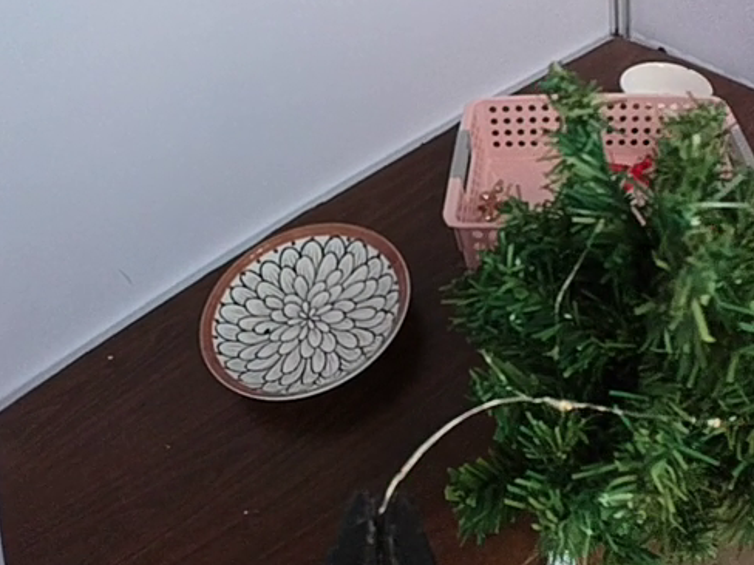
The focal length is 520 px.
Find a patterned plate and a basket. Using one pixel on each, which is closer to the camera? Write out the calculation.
Patterned plate: at (308, 307), depth ≈ 50.2 cm
Basket: at (501, 145), depth ≈ 59.1 cm
Compare the depths: 50.2 < 59.1
Closer: patterned plate
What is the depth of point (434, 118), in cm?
71.0
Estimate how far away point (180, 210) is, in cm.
57.8
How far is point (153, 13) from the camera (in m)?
0.45
